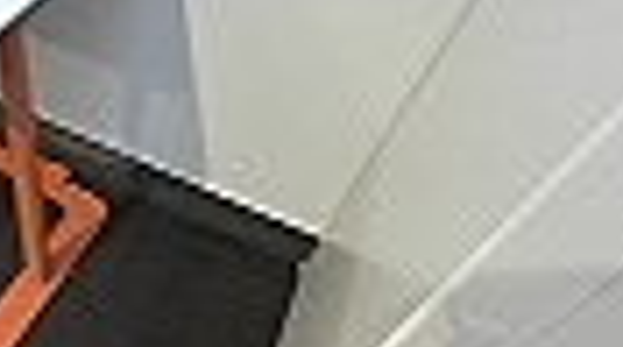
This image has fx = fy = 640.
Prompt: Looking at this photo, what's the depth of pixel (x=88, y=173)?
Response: Pixel (x=88, y=173) sits about 126.7 cm away.

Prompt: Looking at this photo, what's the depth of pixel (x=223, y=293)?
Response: Pixel (x=223, y=293) sits about 122.4 cm away.

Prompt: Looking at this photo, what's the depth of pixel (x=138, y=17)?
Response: Pixel (x=138, y=17) sits about 106.2 cm away.

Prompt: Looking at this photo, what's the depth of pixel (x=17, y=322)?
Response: Pixel (x=17, y=322) sits about 105.0 cm away.

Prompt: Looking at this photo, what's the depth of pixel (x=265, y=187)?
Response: Pixel (x=265, y=187) sits about 125.5 cm away.

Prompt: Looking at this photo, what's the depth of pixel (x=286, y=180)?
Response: Pixel (x=286, y=180) sits about 123.4 cm away.

